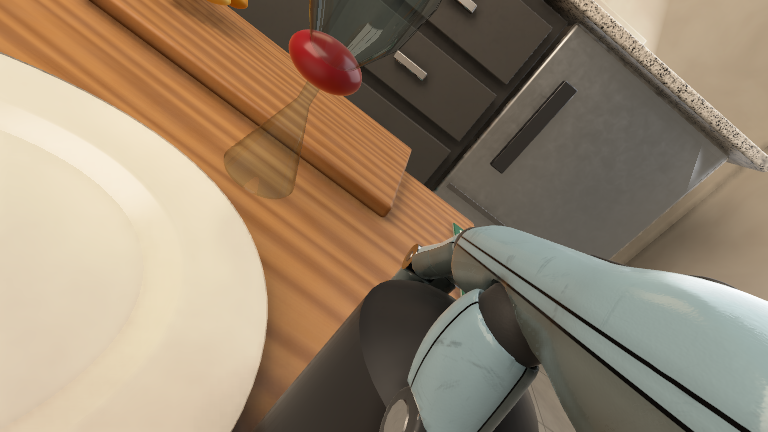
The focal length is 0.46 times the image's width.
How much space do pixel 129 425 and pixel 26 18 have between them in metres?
0.505

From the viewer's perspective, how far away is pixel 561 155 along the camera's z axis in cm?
185.9

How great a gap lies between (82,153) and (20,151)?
0.036 meters

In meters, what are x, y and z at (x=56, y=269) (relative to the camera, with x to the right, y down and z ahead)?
(-0.201, 0.033, 0.223)

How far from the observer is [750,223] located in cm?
211.4

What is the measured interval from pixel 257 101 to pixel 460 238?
542mm

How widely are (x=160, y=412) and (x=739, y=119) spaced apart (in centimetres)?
326.1

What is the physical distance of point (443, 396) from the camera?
3.96 inches

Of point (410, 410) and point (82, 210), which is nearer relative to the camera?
point (410, 410)

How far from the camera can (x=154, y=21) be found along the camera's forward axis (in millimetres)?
584

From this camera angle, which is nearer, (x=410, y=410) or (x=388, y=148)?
(x=410, y=410)

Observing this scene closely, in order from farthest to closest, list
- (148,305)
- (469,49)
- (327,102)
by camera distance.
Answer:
(469,49)
(327,102)
(148,305)

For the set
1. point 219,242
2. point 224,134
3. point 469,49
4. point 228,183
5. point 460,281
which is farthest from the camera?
point 469,49

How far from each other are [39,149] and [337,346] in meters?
0.298

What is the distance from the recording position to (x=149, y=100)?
45.0cm

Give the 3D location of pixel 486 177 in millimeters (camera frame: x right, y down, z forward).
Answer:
(549, -206, 1948)

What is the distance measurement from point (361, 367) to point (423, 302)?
0.043 metres

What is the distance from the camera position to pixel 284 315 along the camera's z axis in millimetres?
317

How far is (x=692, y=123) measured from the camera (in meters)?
1.737

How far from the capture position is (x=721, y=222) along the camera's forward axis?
7.462 feet

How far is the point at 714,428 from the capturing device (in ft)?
0.150

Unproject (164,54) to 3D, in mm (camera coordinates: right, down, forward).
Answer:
(-346, -254, 573)

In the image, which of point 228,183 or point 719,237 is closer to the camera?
point 228,183
